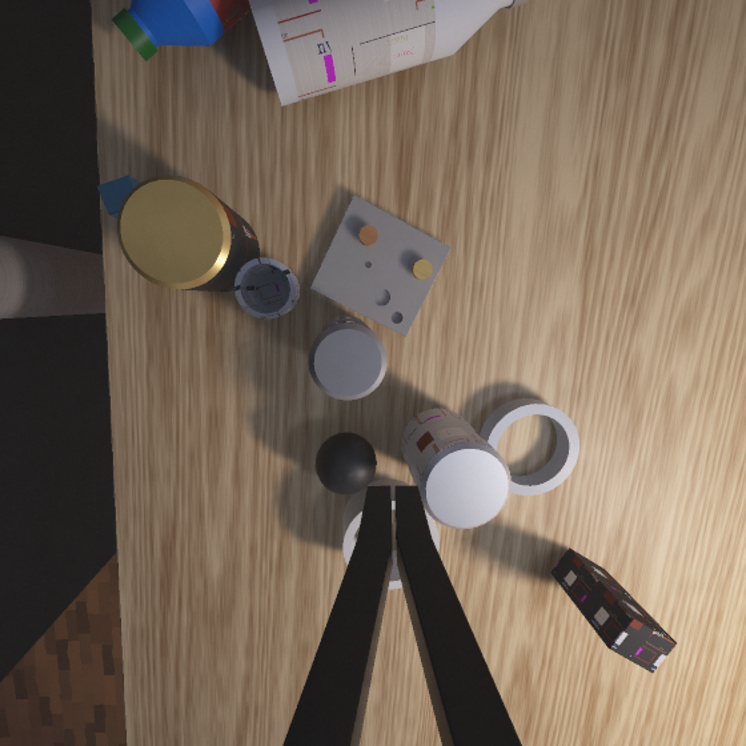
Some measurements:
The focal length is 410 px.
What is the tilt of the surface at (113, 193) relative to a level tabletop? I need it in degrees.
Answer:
0
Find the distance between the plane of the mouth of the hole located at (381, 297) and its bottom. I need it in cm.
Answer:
0.4
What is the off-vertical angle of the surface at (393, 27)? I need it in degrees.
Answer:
54
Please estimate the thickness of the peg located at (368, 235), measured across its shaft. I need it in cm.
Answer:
1.7
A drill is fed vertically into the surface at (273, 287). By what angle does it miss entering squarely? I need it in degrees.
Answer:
0
